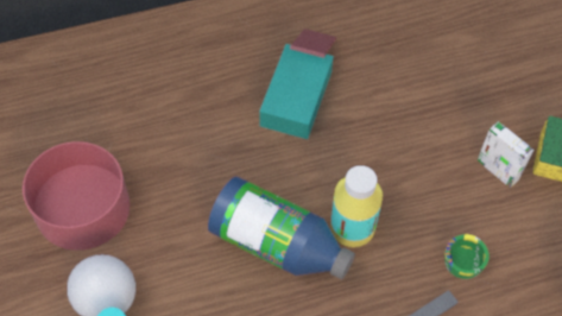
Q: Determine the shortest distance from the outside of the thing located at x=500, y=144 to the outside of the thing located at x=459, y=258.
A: 0.087 m
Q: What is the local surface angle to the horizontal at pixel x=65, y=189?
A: 0°
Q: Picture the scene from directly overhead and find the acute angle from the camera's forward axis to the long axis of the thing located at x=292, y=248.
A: 62°
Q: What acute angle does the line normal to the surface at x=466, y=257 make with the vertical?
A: 0°
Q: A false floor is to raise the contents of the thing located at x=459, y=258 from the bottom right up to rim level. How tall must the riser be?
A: 0.017 m
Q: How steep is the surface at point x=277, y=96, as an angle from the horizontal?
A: 0°
